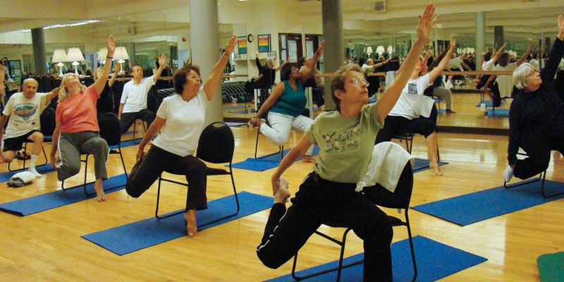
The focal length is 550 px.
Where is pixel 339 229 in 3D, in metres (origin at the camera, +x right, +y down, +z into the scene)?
(0.41, 0.64, 3.95)

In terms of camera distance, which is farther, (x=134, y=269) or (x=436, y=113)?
(x=436, y=113)

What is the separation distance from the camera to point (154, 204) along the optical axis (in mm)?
4926

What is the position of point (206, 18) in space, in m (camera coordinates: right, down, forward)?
(-1.16, -1.89, 8.46)

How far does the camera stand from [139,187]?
13.9 ft

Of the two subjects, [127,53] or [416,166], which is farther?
[127,53]

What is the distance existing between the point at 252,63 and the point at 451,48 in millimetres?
6137

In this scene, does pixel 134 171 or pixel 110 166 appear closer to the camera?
pixel 134 171

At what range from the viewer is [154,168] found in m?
4.18

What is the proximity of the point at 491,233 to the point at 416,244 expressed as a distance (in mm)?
610

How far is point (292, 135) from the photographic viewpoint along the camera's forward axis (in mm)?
8664

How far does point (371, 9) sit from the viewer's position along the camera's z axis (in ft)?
33.4

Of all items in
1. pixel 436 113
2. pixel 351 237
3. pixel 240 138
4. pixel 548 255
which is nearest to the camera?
pixel 548 255

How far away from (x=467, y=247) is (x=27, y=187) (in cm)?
460

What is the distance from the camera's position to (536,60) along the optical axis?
7.69 meters

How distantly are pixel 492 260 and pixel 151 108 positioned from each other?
6.45 m

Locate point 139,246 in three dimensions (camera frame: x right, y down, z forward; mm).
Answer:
(-982, 729, 3789)

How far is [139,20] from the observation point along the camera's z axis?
11016mm

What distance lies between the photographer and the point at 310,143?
2.80 metres

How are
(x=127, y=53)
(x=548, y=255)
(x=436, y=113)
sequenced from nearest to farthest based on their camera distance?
(x=548, y=255) → (x=436, y=113) → (x=127, y=53)

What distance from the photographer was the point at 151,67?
1102 centimetres

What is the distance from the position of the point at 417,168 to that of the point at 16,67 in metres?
8.16

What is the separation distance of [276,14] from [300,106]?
18.7 ft
